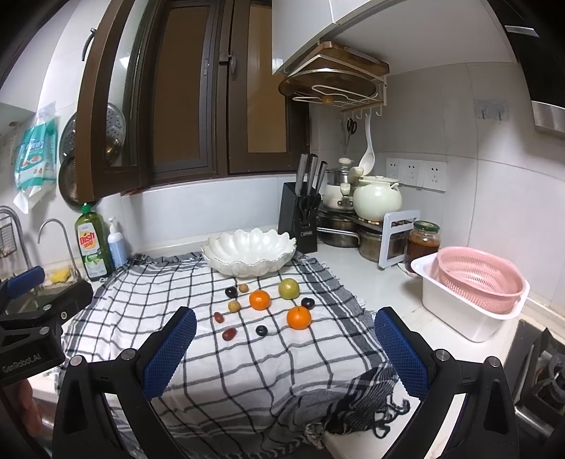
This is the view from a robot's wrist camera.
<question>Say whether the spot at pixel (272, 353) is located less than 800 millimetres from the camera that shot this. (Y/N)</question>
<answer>Y</answer>
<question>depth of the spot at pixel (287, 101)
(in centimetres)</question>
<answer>78.9 centimetres</answer>
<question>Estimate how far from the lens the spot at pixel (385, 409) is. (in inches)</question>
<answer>8.0 inches</answer>
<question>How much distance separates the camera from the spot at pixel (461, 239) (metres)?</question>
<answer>0.492 metres</answer>
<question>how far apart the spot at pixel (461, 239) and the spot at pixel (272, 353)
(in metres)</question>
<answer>0.598 metres</answer>
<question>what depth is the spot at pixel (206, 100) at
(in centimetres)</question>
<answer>71.9 centimetres</answer>
